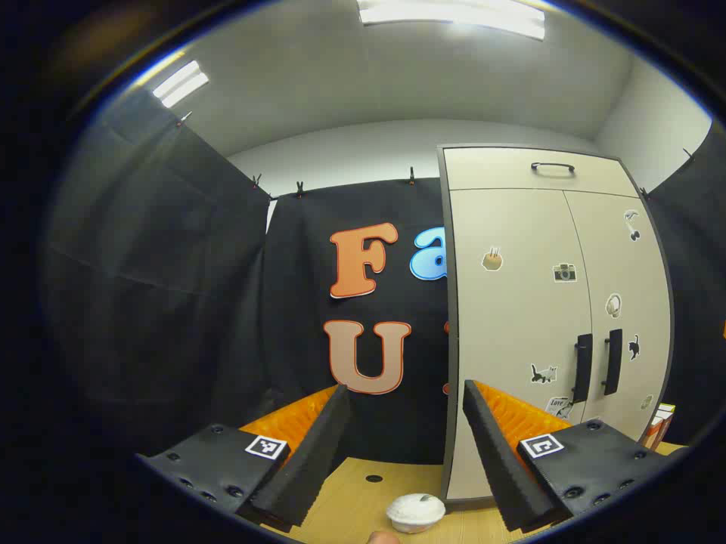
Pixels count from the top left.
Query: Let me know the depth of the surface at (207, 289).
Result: Looks like 67.7 cm.
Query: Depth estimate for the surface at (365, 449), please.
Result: I'd estimate 74.6 cm.
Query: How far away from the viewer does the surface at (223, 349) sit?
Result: Roughly 68.5 cm.
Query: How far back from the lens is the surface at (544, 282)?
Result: Estimated at 33.9 cm.
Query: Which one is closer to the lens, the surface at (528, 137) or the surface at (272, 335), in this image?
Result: I'd say the surface at (272, 335).
